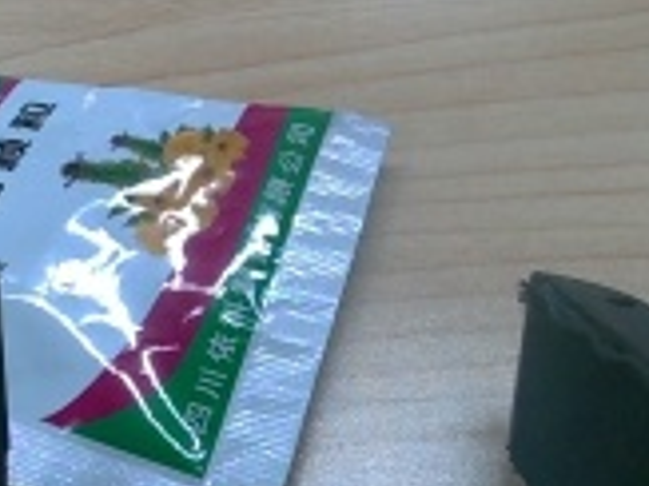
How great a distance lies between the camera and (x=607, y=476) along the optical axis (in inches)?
3.24

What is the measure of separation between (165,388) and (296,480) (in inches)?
0.88

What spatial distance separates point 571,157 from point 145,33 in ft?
0.263

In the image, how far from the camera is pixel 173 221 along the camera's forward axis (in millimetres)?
133

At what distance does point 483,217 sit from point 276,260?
0.034m

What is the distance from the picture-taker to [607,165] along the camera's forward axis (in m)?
0.145

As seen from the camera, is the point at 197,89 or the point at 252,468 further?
the point at 197,89

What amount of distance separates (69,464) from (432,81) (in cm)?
8.9

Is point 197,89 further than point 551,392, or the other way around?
point 197,89

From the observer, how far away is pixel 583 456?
8.6cm

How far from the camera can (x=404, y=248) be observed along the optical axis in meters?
0.138

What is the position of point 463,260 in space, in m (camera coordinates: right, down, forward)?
(0.020, 0.003, 0.137)

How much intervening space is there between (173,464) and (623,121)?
91mm

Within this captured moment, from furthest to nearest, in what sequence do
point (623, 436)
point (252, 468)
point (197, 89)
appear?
point (197, 89) > point (252, 468) > point (623, 436)

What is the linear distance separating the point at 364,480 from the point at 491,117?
0.066 metres

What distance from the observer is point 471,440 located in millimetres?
122

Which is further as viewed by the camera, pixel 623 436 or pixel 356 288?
pixel 356 288

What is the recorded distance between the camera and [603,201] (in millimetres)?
142

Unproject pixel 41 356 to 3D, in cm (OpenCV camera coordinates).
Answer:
(-4.2, 1.7, 12.3)

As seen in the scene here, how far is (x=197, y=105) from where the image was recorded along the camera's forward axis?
0.146 meters

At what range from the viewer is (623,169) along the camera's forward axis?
5.71 inches

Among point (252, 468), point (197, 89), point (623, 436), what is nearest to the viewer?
point (623, 436)

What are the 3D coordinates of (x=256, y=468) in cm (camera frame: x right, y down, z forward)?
(-0.9, 3.0, 11.6)
